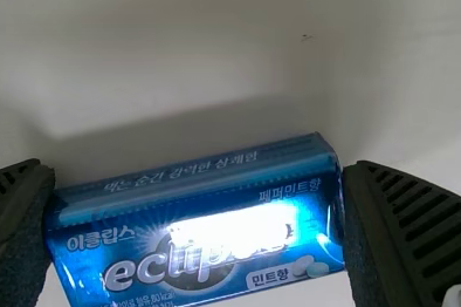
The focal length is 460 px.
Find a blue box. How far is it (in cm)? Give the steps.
Location: (190, 233)
Opposite edges: (182, 161), (215, 299)
Size in pixels = √((215 − 182)² + (299 − 161)²) = 142 px
Actual size ≈ 3.8 cm
Distance = focal length × actual size / size in pixels = 460 × 3.8 / 142 = 12.3 cm
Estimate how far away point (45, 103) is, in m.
0.117
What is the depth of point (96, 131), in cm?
12.2
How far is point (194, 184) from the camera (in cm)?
11.4
